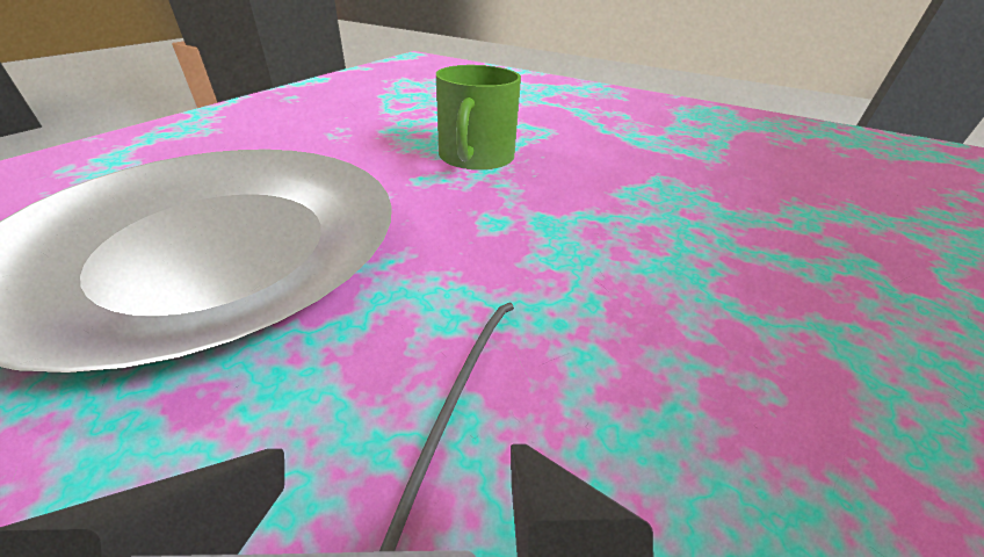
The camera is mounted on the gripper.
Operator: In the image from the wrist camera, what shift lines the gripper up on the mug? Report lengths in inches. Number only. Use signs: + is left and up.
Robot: -1.1, +8.3
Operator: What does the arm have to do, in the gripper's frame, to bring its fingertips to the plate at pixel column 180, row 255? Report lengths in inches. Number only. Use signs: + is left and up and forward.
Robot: +7.0, +3.1, +5.5
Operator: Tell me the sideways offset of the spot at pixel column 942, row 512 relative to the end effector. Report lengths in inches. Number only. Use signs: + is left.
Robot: -8.8
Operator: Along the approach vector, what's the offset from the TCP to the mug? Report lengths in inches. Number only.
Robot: 9.5
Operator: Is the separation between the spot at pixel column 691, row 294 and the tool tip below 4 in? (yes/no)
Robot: No
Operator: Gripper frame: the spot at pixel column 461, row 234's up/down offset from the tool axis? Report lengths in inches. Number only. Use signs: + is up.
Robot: +3.8
